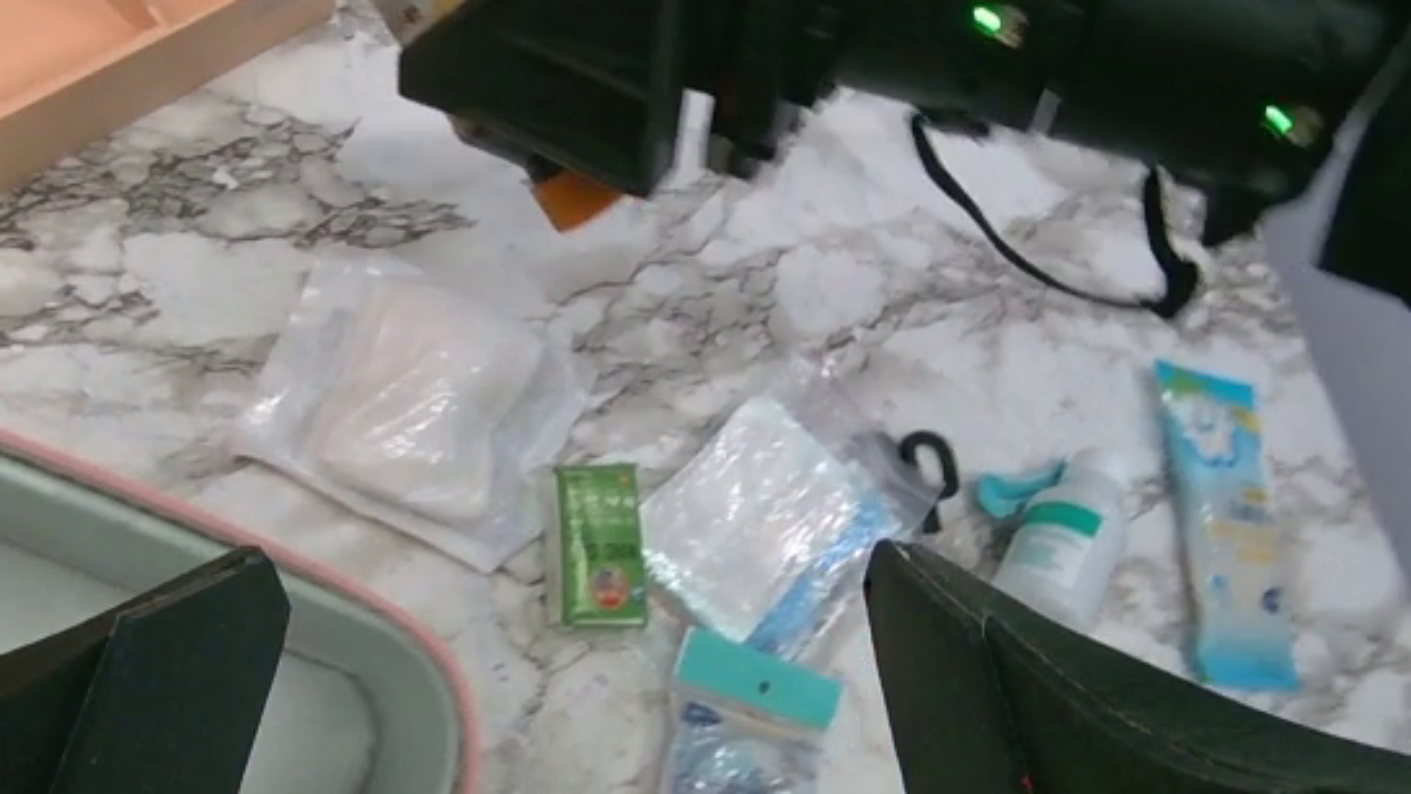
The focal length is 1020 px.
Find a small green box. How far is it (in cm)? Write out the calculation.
Position in the image: (600, 544)
Opposite edges: (596, 464), (596, 629)
Apparent span = 629 - 464 = 165 px
Real span ≈ 5.8 cm
Distance = focal length * real span / apparent span = 1020 * 5.8 / 165 = 35.9 cm
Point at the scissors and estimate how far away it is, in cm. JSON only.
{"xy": [929, 466], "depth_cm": 46.7}
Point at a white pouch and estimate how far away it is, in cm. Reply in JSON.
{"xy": [409, 402], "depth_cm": 33.6}
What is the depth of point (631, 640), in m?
0.375
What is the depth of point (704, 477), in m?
0.397
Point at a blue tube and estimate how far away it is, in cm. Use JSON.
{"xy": [1221, 518], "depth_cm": 53.6}
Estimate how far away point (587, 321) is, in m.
0.406
